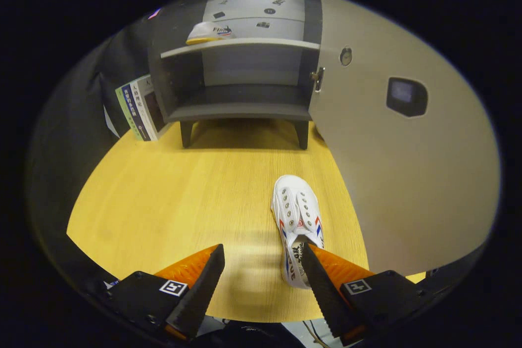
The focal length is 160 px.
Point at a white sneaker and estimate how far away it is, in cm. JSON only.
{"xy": [297, 213], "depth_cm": 22.9}
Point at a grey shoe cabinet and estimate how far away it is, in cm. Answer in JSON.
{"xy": [242, 84], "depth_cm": 41.6}
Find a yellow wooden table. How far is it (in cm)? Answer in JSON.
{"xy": [183, 198], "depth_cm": 30.7}
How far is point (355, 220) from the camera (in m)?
0.28
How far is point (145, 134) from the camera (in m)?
0.40
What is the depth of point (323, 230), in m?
0.27
